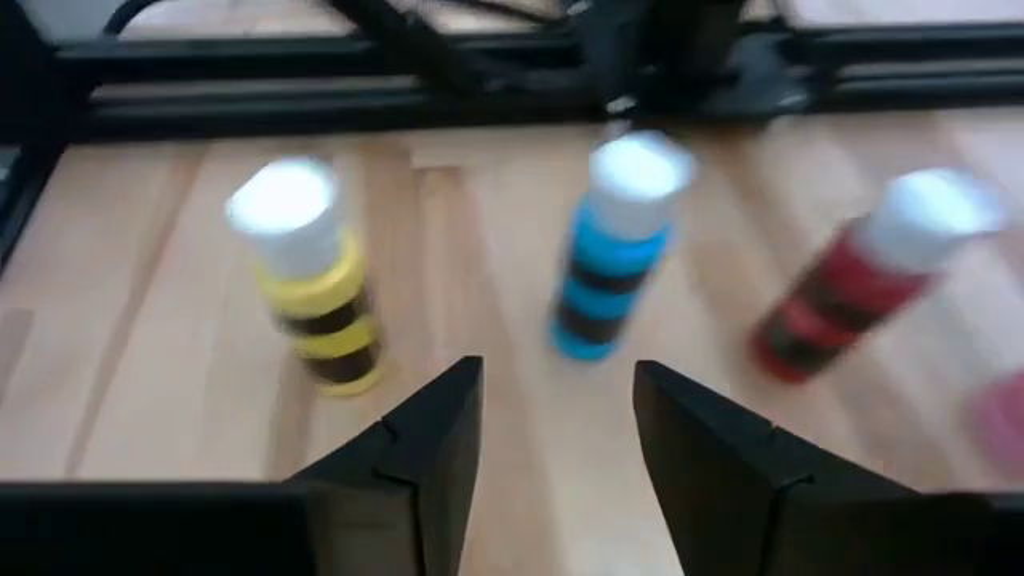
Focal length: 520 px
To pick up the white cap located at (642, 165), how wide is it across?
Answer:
About 1.1 inches.
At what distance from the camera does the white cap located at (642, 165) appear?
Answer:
About 6.1 inches.
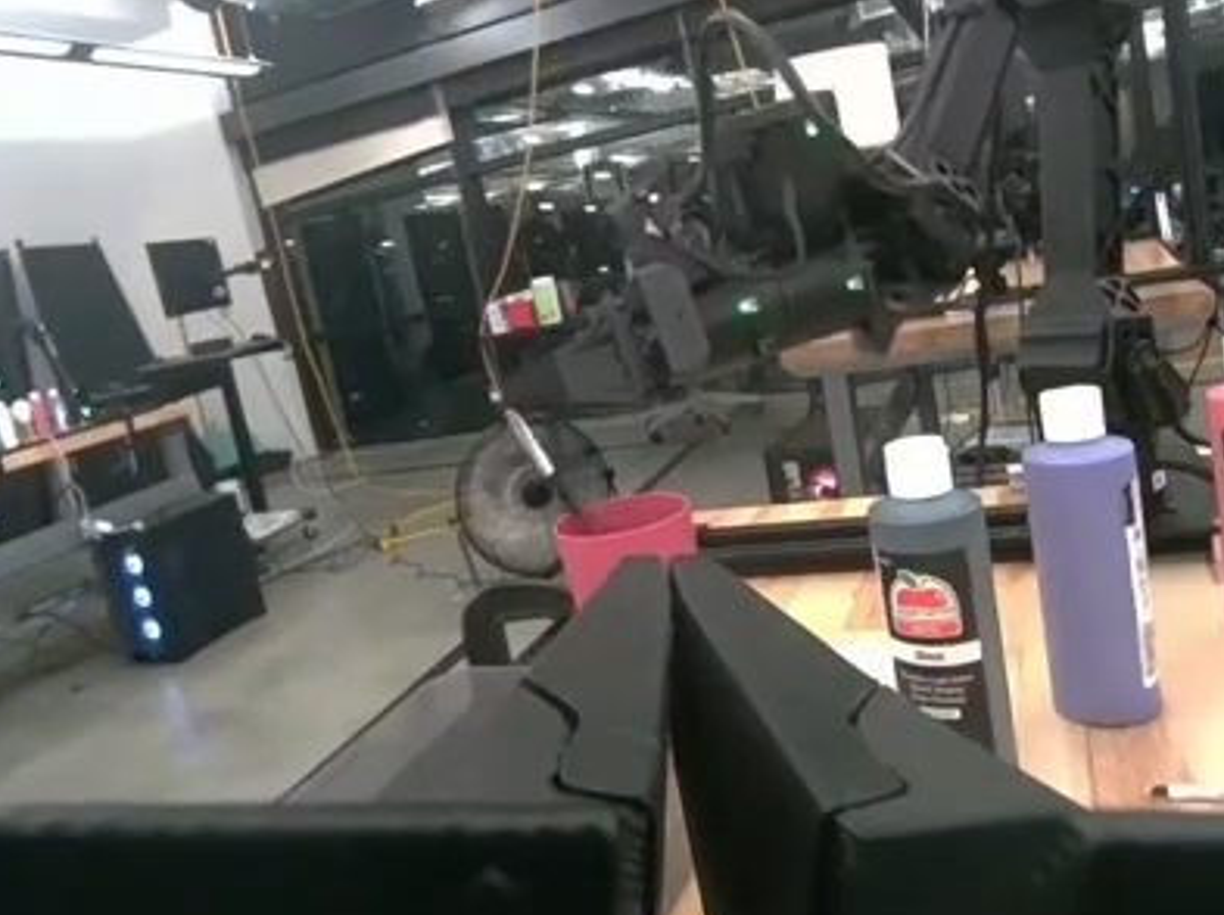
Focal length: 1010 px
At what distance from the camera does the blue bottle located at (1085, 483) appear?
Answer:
About 18.6 inches.
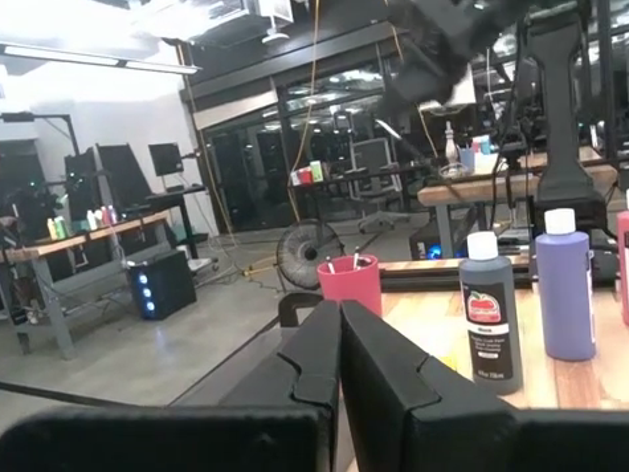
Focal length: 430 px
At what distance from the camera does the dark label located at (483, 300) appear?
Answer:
About 16.3 inches.
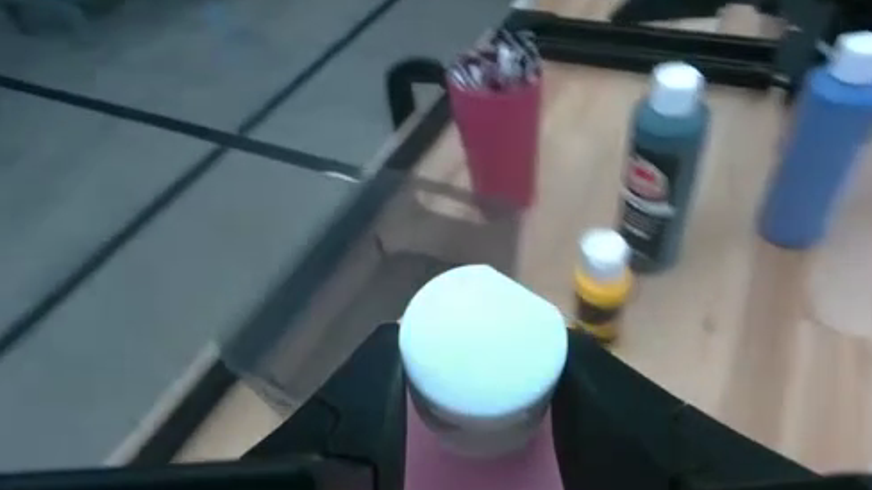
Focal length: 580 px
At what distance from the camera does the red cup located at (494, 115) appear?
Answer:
About 17.6 inches.
